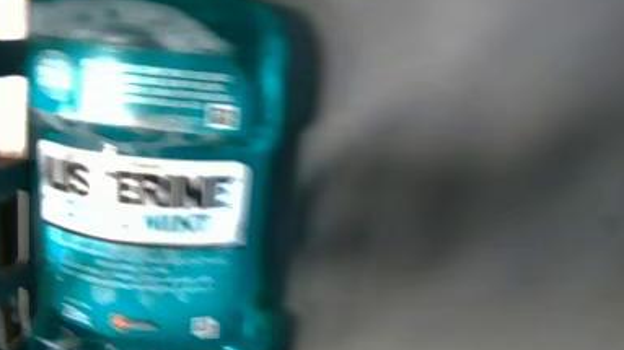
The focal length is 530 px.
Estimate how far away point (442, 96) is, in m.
0.155
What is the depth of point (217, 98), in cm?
12.9
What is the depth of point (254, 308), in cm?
16.8
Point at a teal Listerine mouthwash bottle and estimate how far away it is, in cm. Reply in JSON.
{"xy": [158, 61], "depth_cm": 12.5}
